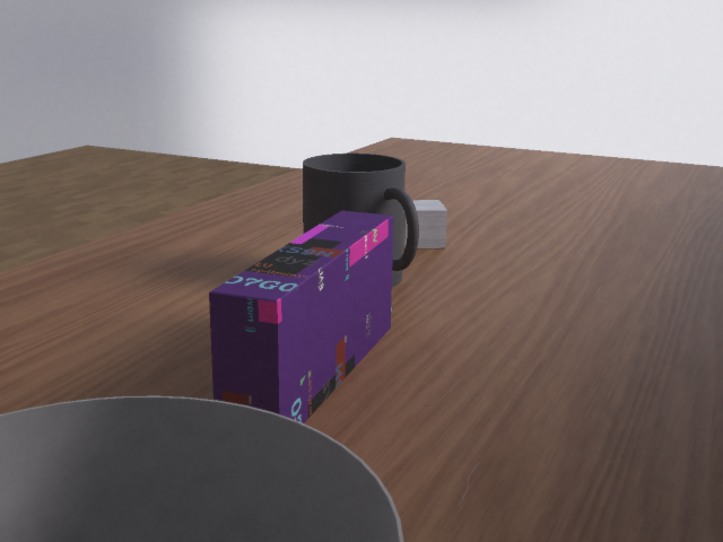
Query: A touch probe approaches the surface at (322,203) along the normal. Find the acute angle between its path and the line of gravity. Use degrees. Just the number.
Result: 90
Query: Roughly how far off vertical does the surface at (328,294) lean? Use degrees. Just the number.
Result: 0
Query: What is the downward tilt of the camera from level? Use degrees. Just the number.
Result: 18
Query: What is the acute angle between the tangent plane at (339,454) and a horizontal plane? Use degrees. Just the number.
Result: 89
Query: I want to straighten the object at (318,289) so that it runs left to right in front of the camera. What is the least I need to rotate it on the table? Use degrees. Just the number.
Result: 70
